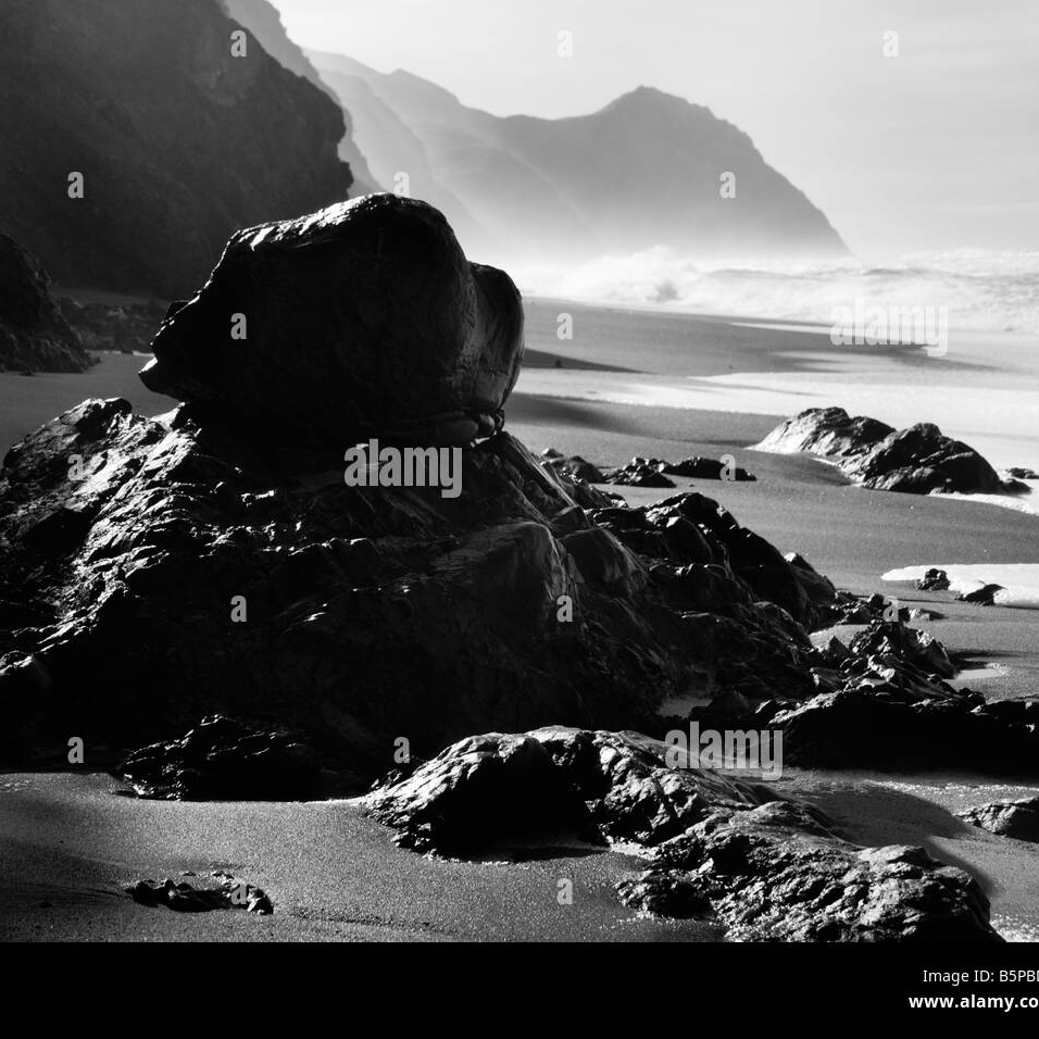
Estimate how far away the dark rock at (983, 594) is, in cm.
836.7
